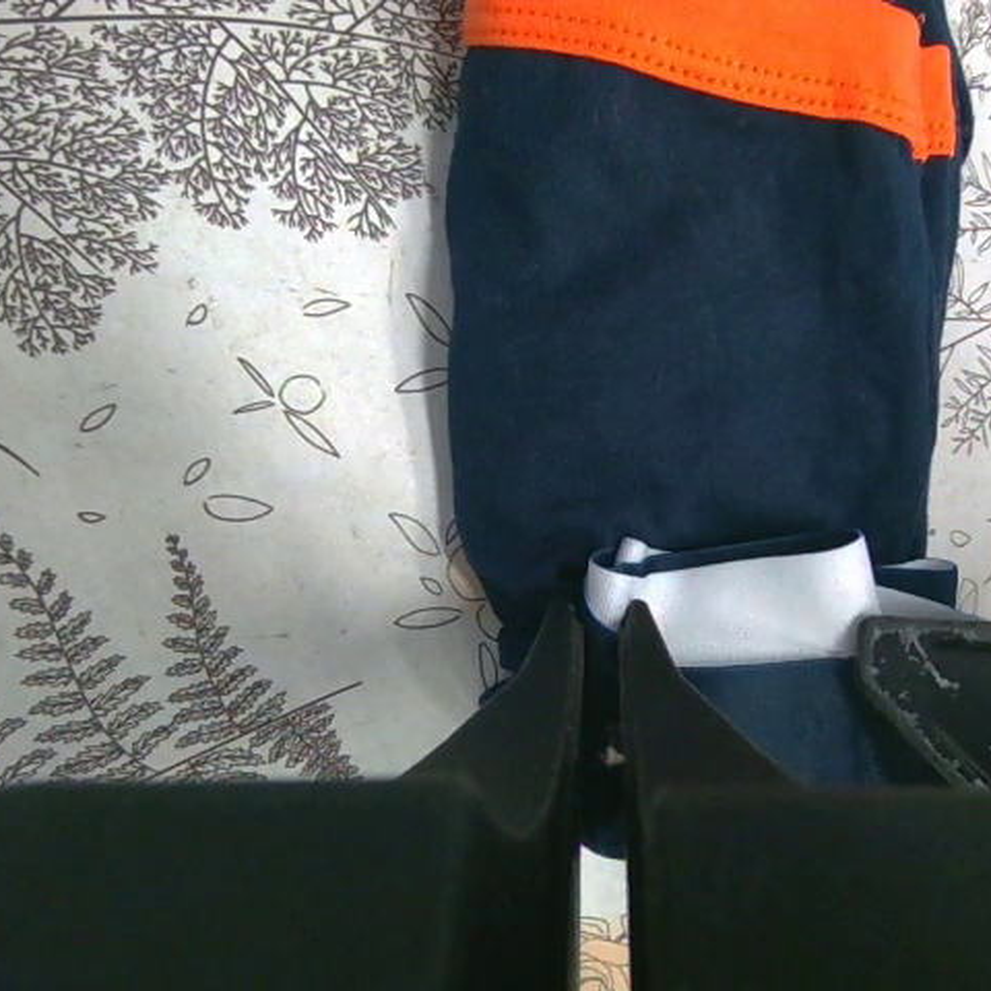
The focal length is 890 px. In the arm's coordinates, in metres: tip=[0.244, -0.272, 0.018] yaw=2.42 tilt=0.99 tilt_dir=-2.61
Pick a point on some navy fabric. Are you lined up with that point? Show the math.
Navy fabric: pixel (698, 238)
Spot straight below the gripper: (574, 610)
Gap right in the image ≈ 0.010 m
Gap up in the image ≈ 0.062 m
Image right, in the arm's axes = (cos(yaw), sin(yaw)) = (cos(2.42), sin(2.42)) = (-0.751, 0.661)
Image up, in the arm's axes = (-sin(yaw), cos(yaw)) = (-0.661, -0.751)
Move = gap right · image right + gap up · image up = 0.010 · (-0.751, 0.661) + 0.062 · (-0.661, -0.751) = (-0.048, -0.040) m
Goal = tip + move = (0.244, -0.272) + (-0.048, -0.040) = (0.196, -0.312) m
Distance to move = √((-0.048)² + (-0.040)²) = 0.062 m
Lined up (within 0.02 m)? 0.062 ≥ 0.02, so no
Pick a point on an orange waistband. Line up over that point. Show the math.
Orange waistband: pixel (826, 60)
Spot straight below the gripper: (574, 610)
Gap right in the image ≈ 0.027 m
Gap up in the image ≈ 0.090 m
Image right, in the arm's axes = (cos(yaw), sin(yaw)) = (cos(2.42), sin(2.42)) = (-0.751, 0.661)
Image up, in the arm's axes = (-sin(yaw), cos(yaw)) = (-0.661, -0.751)
Move = gap right · image right + gap up · image up = 0.027 · (-0.751, 0.661) + 0.090 · (-0.661, -0.751) = (-0.080, -0.050) m
Goal = tip + move = (0.244, -0.272) + (-0.080, -0.050) = (0.164, -0.322) m
Distance to move = √((-0.080)² + (-0.050)²) = 0.094 m
Lined up to begin with (within 0.02 m)? 0.094 ≥ 0.02, so no
